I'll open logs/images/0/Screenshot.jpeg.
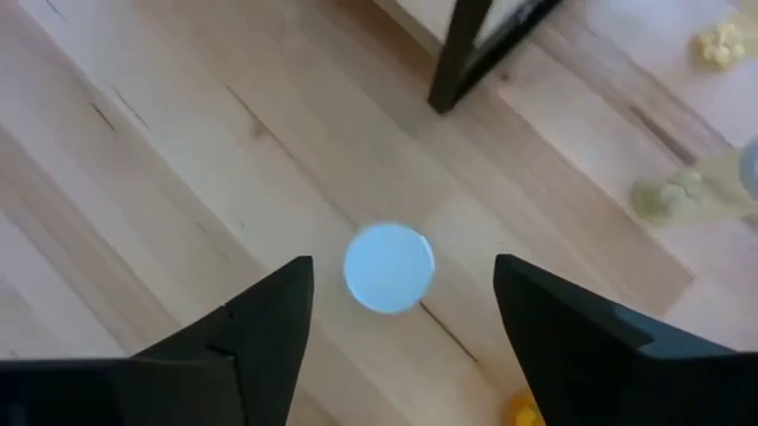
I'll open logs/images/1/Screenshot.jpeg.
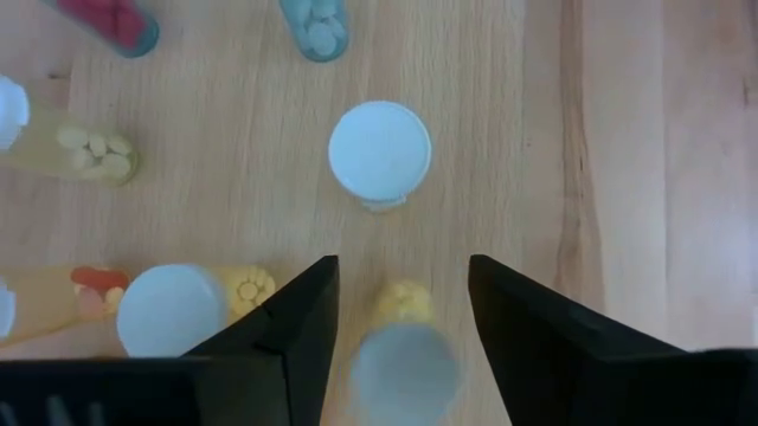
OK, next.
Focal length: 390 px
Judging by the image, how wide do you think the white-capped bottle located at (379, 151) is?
Roughly 2.6 centimeters
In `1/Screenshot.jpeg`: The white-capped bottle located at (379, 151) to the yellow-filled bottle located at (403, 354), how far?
Roughly 5.0 centimeters
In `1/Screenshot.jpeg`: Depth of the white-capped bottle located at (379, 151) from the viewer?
Roughly 9.7 centimeters
